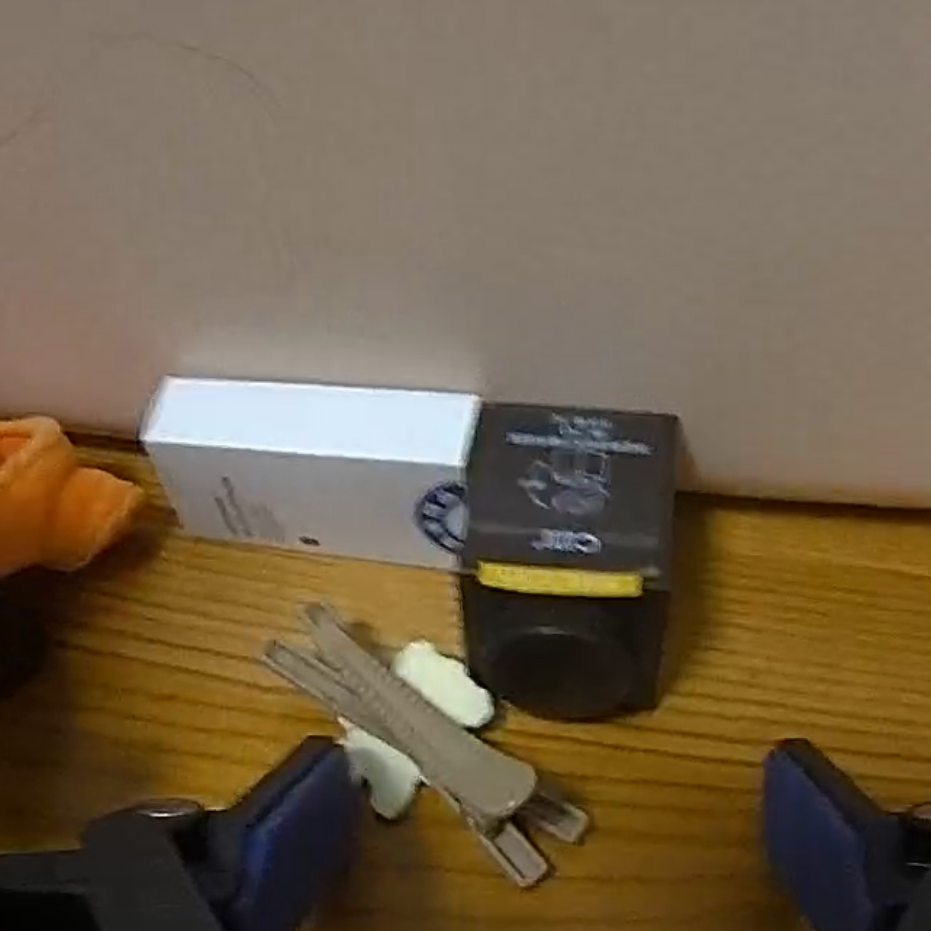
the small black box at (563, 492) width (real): 3 cm
